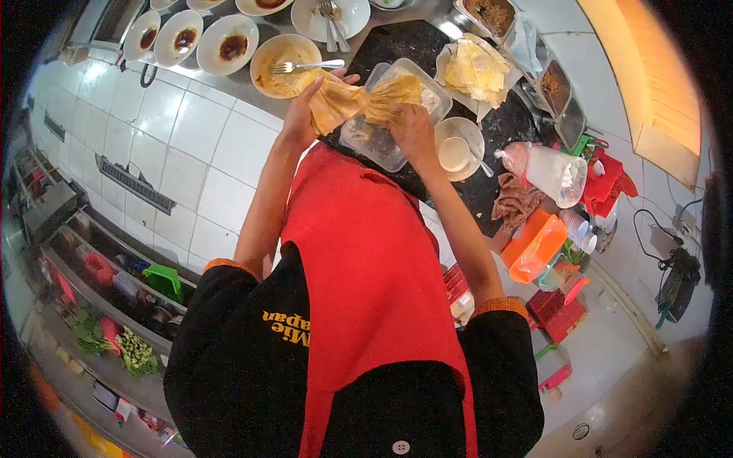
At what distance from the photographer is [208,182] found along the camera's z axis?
1.354 m

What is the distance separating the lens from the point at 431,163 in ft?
1.484

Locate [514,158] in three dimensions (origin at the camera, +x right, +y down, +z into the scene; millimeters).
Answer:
(469, -221, 589)

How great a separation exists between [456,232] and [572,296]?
105.0 cm

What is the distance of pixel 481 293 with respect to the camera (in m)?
0.389

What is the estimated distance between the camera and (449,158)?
23.51 inches

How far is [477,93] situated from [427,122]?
0.620 ft

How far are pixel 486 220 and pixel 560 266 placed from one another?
26.49 inches

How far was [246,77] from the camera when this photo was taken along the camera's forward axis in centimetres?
41.9

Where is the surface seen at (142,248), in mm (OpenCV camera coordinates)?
(-2000, 166, 1442)

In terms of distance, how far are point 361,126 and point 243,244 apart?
377 mm

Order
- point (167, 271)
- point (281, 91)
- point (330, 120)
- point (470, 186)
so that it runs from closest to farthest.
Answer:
point (330, 120)
point (281, 91)
point (470, 186)
point (167, 271)

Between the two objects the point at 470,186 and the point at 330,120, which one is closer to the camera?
the point at 330,120

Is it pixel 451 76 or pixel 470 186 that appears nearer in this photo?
pixel 451 76

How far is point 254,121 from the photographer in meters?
1.217

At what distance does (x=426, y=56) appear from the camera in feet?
1.482

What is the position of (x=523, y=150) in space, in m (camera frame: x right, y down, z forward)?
(0.511, -0.251, 0.584)

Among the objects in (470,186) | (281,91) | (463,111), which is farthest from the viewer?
(470,186)

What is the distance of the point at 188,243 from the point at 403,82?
75.52 inches

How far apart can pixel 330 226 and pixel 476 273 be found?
287 millimetres

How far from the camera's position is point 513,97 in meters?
0.521

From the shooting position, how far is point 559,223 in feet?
2.110
